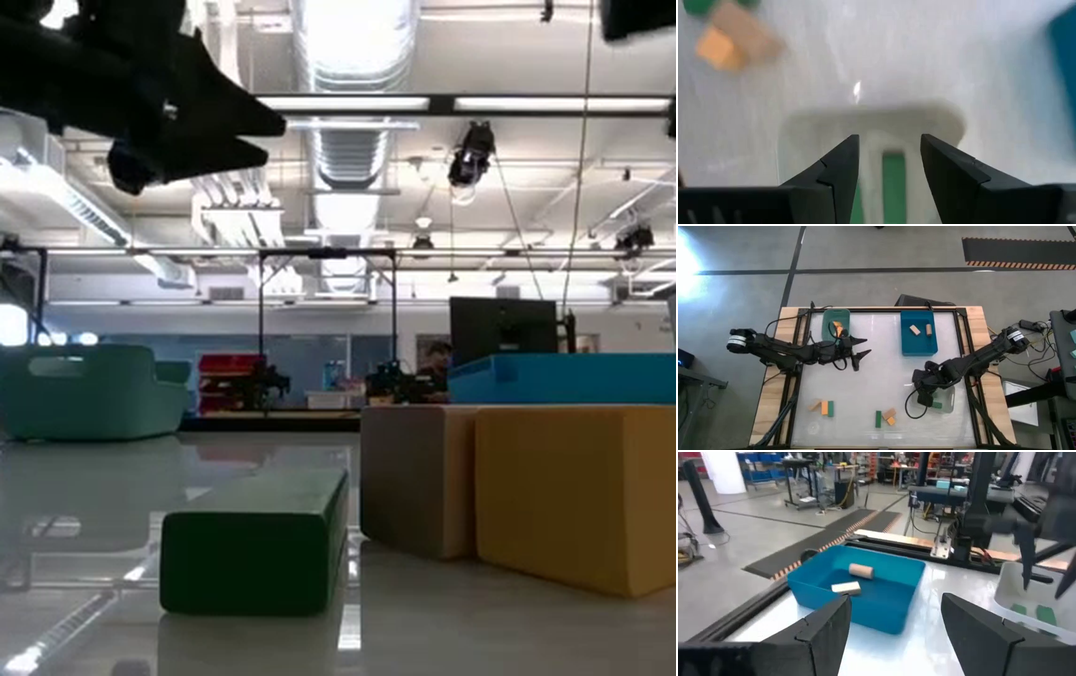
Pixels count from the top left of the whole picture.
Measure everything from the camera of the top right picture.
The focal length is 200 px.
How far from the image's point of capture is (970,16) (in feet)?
0.692

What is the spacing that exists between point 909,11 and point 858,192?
20.5 cm

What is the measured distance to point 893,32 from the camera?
8.52 inches

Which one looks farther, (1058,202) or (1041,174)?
(1041,174)

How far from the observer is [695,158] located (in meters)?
0.237

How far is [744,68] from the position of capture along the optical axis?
227 mm

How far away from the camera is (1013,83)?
211 millimetres

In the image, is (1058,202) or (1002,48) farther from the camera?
(1002,48)

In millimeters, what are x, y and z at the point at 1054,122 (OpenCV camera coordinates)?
(190, 13, 211)

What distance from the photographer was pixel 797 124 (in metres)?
0.228

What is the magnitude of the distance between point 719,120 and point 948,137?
0.262 meters

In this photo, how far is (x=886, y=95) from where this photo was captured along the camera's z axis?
8.65 inches

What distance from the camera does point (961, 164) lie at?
0.237 ft

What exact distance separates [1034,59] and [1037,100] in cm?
4.3

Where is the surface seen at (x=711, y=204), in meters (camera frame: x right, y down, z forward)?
(-0.027, 0.016, 0.034)

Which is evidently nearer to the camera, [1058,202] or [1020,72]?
[1058,202]
